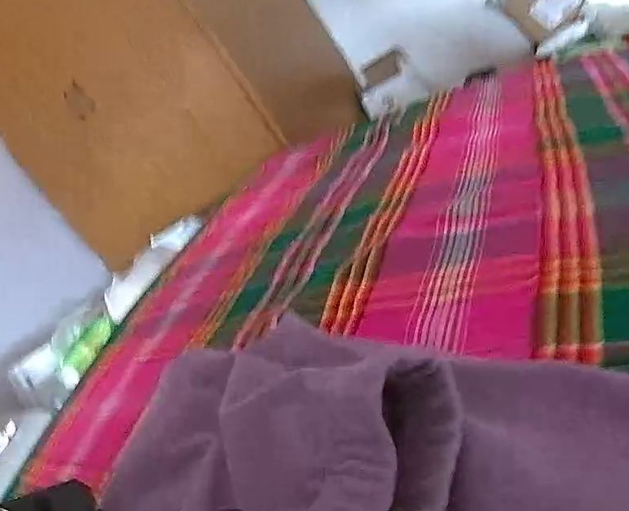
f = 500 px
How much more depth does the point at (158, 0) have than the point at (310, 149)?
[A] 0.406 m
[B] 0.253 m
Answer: [B]
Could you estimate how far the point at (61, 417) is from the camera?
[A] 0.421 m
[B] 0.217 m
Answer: [A]
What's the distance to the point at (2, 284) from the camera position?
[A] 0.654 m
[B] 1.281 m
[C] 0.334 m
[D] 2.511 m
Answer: [B]
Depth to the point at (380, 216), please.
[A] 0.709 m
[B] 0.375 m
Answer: [B]
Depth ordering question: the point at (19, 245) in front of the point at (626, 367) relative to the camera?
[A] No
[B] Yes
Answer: [A]
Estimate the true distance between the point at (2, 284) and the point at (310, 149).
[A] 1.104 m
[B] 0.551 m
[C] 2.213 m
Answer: [A]
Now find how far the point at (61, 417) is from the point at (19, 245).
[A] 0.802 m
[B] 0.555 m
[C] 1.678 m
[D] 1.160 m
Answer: [D]
